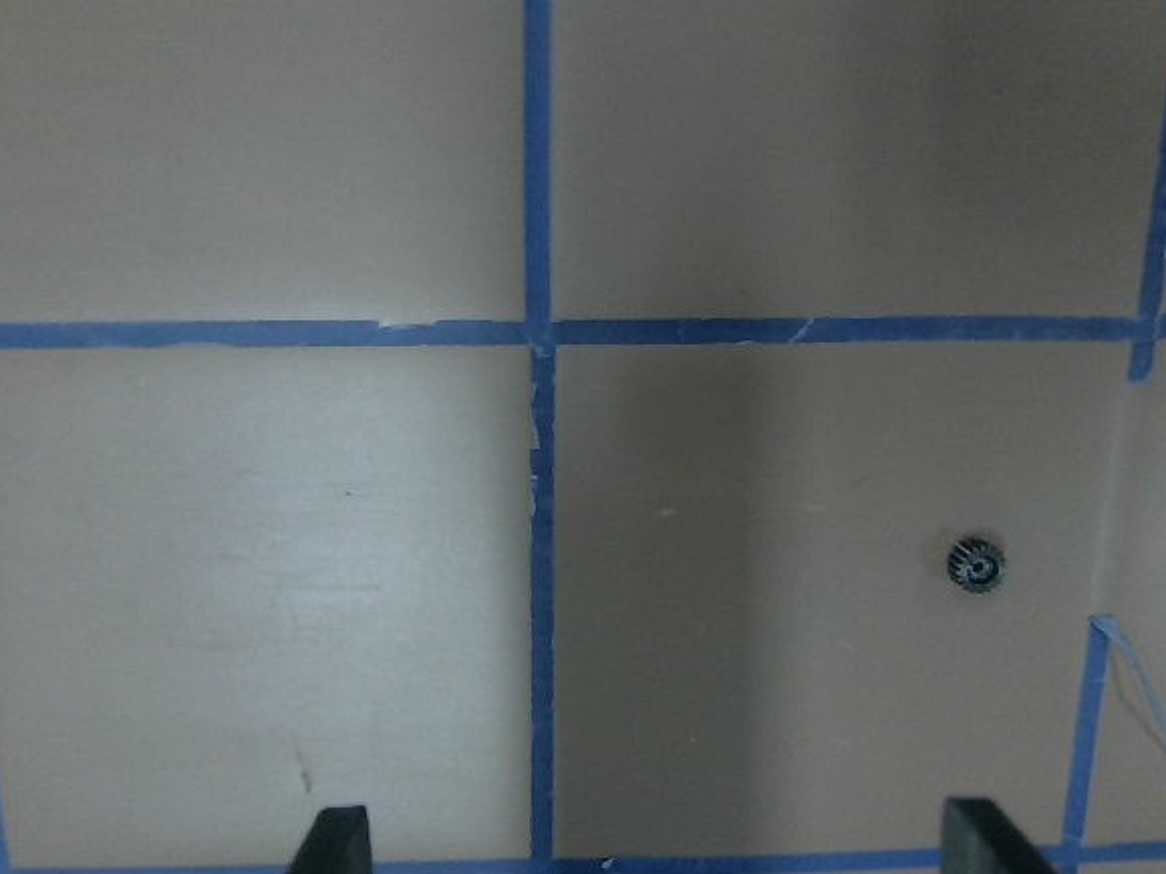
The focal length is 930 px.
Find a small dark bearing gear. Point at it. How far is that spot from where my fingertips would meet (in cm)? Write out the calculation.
Where the fingertips would meet: at (649, 822), depth ≈ 16.0 cm
Small dark bearing gear: at (977, 562), depth ≈ 39.1 cm
Forward = object depth − fingertip depth = 39.1 − 16.0 = 23.1 cm
Right of the fingertips ≈ 15.5 cm
Down from the fingertips ≈ -2.6 cm
Distance = √(forward² + right² + down²) = √(23.1² + 15.5² + (-2.6)²) = 27.9 cm
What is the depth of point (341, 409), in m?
0.373
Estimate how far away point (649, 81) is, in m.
0.349
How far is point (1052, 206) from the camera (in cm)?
36.2
